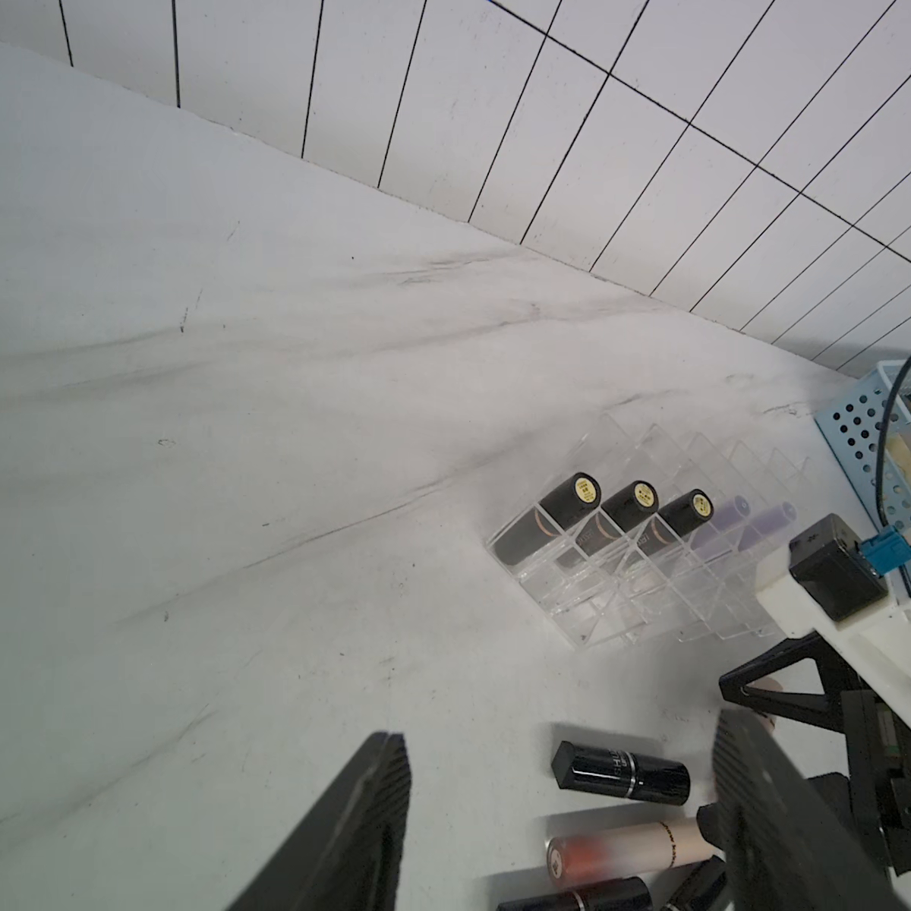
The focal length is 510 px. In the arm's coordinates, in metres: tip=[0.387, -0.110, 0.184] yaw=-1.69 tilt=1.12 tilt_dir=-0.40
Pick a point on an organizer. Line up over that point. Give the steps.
Organizer: pixel (742, 479)
Going straight down, the gripper lands at: (340, 787)
Error right in the image ≈ 0.296 m
Error up in the image ≈ 0.221 m
Image right, in the arm's axes = (cos(yaw), sin(yaw)) = (cos(-1.69), sin(-1.69)) = (-0.119, -0.993)
Image up, in the arm's axes = (-sin(yaw), cos(yaw)) = (0.993, -0.119)
Move = error right × image right + error up × image up = 0.296 × (-0.119, -0.993) + 0.221 × (0.993, -0.119) = (0.184, -0.320) m
Target = tip + move = (0.387, -0.110) + (0.184, -0.320) = (0.571, -0.430) m
Distance to move = √(0.184² + (-0.320)²) = 0.369 m
Lined up to begin with (within 0.02 m)? 0.369 ≥ 0.02, so no
